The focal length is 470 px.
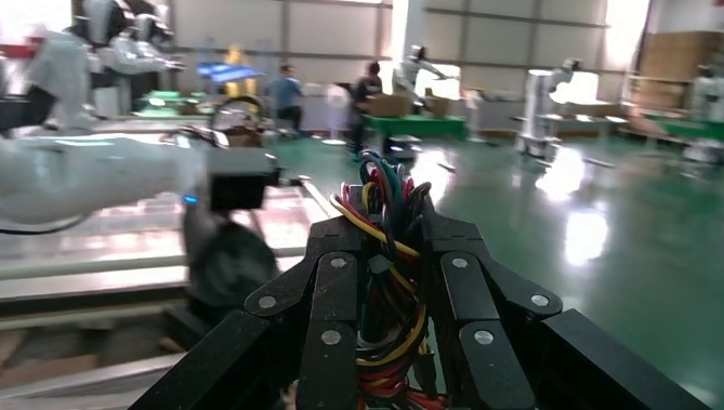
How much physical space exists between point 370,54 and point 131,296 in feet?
23.919

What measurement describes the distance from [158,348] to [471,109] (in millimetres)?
6537

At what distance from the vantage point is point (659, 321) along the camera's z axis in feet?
8.761

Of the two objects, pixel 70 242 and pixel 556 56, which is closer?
pixel 70 242

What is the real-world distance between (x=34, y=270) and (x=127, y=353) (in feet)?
2.007

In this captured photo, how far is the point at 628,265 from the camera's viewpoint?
3.345m

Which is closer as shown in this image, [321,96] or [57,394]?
[57,394]

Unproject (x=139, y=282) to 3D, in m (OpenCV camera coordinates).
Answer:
(-0.520, 0.182, 1.094)

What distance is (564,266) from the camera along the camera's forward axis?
10.725ft

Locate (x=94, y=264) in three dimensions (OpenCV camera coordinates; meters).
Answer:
(-0.583, 0.130, 1.020)

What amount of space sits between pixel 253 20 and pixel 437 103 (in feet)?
10.249

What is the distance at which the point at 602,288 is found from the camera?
3.003 meters

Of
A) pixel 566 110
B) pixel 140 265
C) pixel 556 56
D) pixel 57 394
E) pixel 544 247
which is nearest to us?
pixel 140 265

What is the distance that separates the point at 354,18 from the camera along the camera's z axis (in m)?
7.573

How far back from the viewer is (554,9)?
26.632 ft

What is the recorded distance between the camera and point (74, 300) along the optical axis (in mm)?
1036

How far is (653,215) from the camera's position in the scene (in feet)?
14.378

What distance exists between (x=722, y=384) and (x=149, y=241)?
99.15 inches

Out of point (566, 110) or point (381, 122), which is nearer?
point (381, 122)

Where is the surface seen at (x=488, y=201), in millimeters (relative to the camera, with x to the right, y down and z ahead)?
(1223, -33, 4577)

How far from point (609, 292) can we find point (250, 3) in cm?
634.7

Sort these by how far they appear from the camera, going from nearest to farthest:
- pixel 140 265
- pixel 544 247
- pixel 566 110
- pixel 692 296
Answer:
pixel 140 265
pixel 692 296
pixel 544 247
pixel 566 110

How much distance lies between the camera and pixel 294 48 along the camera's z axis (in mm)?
7436
